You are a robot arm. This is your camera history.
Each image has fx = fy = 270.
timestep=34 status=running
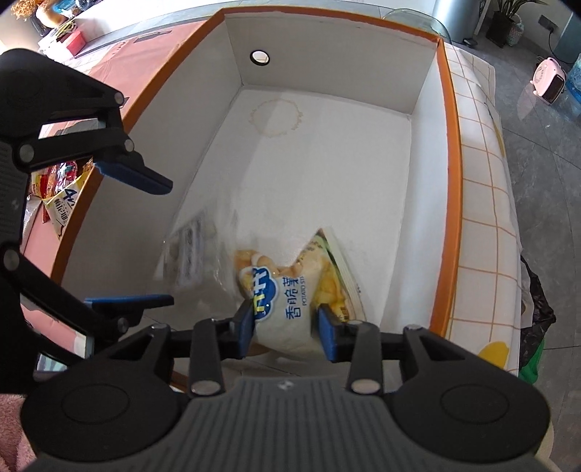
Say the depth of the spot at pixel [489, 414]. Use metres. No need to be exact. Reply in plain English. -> That's 0.04 m.
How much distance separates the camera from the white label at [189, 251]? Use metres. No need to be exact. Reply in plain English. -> I'd say 0.23 m.
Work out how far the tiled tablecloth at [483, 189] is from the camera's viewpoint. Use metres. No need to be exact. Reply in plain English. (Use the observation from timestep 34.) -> Depth: 0.23 m.
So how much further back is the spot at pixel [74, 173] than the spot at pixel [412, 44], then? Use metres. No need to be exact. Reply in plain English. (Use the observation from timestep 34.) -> 0.06 m behind.
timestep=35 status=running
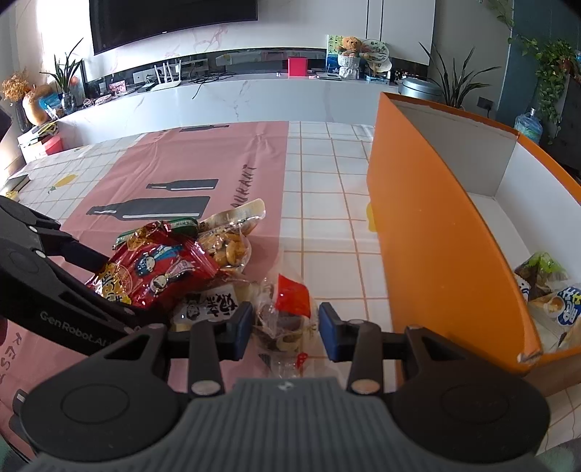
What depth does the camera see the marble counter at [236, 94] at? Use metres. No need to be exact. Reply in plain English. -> Roughly 1.45 m.
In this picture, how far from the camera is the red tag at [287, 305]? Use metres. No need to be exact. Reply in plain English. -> The depth is 0.13 m.
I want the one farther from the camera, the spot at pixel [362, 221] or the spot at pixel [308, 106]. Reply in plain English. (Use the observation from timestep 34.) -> The spot at pixel [308, 106] is further away.
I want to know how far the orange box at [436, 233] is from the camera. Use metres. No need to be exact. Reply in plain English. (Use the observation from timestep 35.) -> Looks like 0.13 m.
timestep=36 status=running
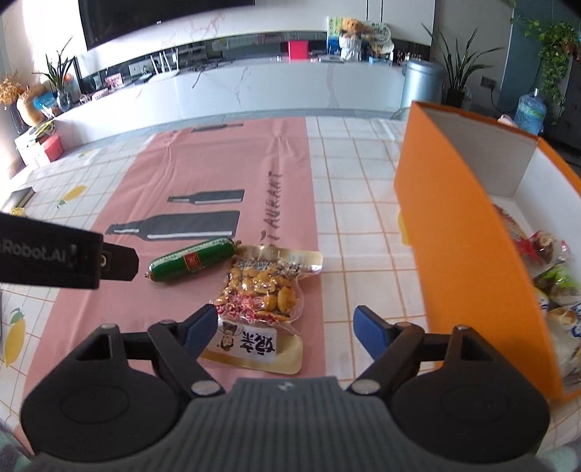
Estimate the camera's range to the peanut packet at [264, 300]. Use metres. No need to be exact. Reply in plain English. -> 0.20 m.
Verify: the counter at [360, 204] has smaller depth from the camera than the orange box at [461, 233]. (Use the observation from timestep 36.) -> No
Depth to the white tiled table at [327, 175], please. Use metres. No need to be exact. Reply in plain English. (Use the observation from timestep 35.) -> Close to 0.34 m.
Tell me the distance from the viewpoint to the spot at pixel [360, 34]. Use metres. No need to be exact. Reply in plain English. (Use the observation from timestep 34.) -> 0.19 m.
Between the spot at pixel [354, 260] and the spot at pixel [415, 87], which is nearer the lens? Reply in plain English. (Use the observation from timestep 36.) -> Pretty sure it's the spot at pixel [354, 260].
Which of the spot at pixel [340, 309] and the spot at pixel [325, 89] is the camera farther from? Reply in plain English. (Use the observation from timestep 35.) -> The spot at pixel [325, 89] is further.
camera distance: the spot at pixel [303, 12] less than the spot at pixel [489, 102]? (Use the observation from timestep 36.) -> Yes
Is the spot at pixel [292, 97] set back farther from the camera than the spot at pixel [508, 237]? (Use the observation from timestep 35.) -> Yes
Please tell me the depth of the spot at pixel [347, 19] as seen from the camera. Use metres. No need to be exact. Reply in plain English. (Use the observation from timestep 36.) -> 1.23 m from the camera.
